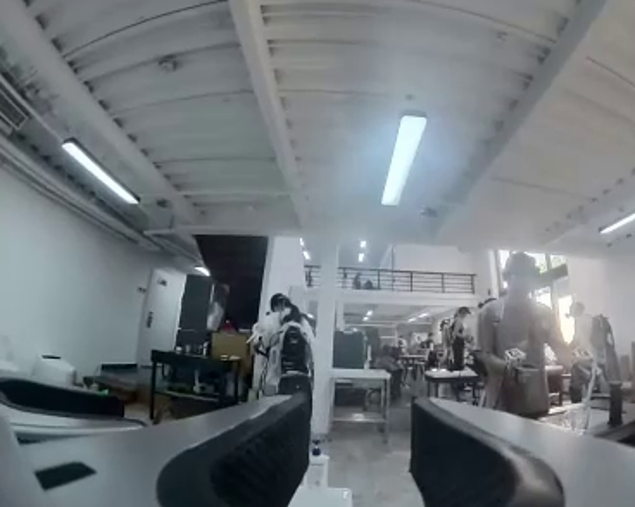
Of the two, pixel [123, 264] and pixel [238, 138], the farther is pixel [123, 264].
The estimated depth of pixel [347, 452] from the camera is 2.21 m.
The straight-line distance between pixel [123, 264] and pixel [137, 159] is 2.41 m.
The straight-line distance between pixel [233, 271] and pixel [238, 138] is 2.64 m.
Pixel [137, 159] has a depth from the camera of 2.52 m.
Checking pixel [233, 271] against pixel [466, 152], the farther from the camera turns out to be pixel [233, 271].
From the lens, pixel [213, 302] is about 3.73 m away.
